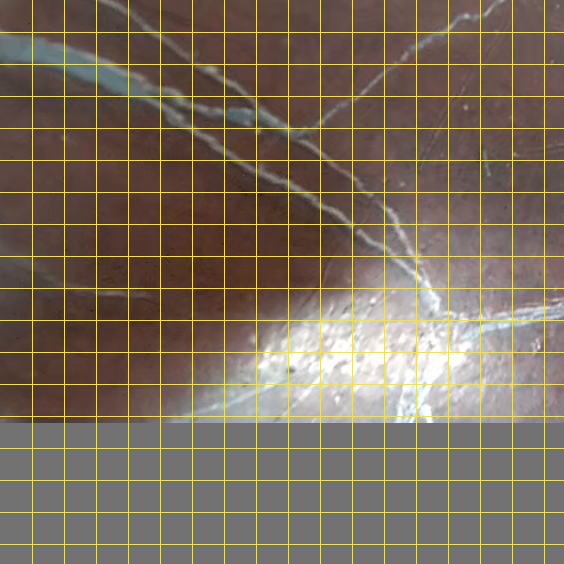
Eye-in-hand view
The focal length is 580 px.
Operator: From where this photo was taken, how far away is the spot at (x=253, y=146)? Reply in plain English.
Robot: 4.5 inches, roughly.
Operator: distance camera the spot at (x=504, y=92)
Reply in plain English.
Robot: That's 4.6 inches.
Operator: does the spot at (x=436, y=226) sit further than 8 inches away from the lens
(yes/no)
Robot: no
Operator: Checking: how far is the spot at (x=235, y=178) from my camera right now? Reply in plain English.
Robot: Somewhere near 4.5 inches.
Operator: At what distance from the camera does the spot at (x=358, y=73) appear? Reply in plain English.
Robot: About 4.4 inches from the camera.
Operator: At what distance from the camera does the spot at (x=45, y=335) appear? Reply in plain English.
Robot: Close to 4.7 inches.
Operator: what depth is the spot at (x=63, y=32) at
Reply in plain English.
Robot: Depth: 4.1 inches.
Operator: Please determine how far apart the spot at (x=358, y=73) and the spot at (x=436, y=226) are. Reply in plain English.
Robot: ~1.4 inches
